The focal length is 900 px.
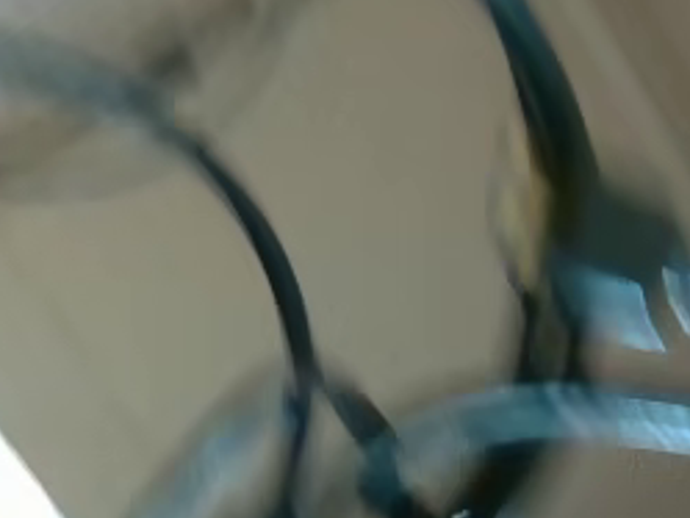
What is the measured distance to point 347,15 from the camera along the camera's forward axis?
0.943m

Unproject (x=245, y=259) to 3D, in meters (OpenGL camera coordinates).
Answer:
(-0.108, 0.000, -0.951)

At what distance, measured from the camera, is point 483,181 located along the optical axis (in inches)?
38.71

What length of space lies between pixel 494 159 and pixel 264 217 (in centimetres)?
24.7

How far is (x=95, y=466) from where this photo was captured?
0.932 meters

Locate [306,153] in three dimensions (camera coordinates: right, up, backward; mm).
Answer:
(-44, 110, -949)

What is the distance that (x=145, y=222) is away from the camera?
3.048 ft

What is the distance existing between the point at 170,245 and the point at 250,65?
20.4 cm

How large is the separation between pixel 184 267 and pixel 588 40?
48.1 centimetres

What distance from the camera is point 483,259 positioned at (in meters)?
0.990

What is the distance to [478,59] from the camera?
97.2 cm

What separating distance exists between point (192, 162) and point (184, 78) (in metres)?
0.086

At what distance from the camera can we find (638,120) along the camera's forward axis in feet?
3.310

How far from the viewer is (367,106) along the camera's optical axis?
0.955 m

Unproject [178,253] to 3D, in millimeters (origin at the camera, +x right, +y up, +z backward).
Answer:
(-177, 6, -938)

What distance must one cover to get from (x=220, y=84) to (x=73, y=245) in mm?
227

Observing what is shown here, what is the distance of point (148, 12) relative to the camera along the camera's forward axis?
0.542m
